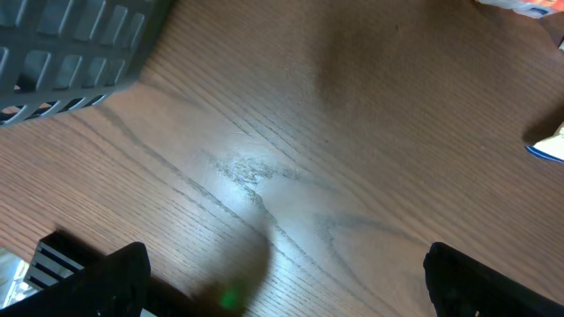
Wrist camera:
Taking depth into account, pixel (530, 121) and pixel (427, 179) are 9 cm apart.
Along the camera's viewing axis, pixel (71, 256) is 30 cm out.
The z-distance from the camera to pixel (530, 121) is 23 cm.
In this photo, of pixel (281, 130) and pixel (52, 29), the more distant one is pixel (281, 130).
